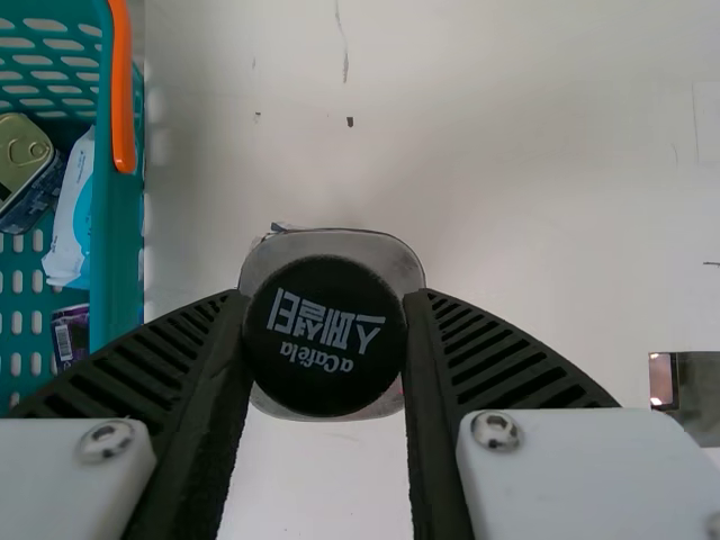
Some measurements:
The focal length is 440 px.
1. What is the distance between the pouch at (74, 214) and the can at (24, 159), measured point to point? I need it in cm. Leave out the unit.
6
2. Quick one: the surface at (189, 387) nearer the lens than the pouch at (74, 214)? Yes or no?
Yes.
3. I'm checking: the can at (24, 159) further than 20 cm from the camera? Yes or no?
Yes.
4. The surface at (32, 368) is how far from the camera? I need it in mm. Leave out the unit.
395
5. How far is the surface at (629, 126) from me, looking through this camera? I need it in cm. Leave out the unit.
29
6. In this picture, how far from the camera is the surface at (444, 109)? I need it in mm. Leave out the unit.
284
